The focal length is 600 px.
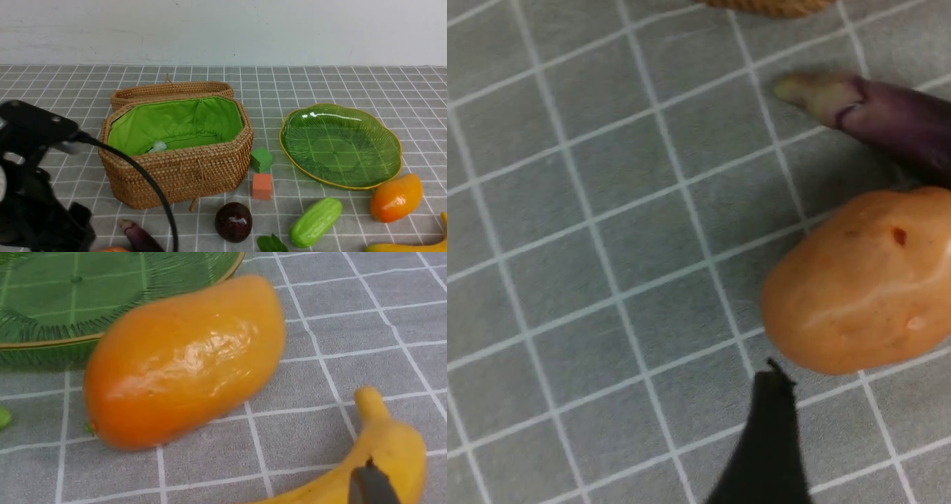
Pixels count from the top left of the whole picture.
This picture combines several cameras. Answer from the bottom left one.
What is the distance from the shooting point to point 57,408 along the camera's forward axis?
1.046ft

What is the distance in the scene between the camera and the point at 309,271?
1.337 ft

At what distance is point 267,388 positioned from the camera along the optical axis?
12.73 inches

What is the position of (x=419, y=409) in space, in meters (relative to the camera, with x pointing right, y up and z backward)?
(0.099, -0.016, -0.307)

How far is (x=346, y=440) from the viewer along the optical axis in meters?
0.294

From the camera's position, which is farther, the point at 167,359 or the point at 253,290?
the point at 253,290

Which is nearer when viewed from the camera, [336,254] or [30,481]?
[30,481]

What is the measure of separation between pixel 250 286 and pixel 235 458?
0.090 metres

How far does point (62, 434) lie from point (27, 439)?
18 millimetres

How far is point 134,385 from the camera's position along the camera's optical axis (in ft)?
0.853

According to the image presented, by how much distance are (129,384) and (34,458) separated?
0.237 feet

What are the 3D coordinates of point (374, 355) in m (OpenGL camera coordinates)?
(0.085, 0.013, -0.340)

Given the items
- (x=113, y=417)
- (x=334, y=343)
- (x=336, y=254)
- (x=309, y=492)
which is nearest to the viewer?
(x=309, y=492)

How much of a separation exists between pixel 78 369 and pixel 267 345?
116 mm

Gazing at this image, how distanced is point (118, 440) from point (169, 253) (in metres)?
0.200

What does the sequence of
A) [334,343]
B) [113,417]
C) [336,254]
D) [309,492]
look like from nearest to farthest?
[309,492] < [113,417] < [334,343] < [336,254]

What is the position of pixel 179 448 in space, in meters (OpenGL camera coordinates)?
(-0.021, -0.035, -0.295)

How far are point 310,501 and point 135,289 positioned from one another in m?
0.224

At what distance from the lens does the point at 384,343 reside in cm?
34.8

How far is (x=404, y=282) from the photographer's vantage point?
39.2 cm

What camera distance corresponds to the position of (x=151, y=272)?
0.416 meters

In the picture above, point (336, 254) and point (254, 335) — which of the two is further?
point (336, 254)

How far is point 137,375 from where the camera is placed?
26.1 centimetres
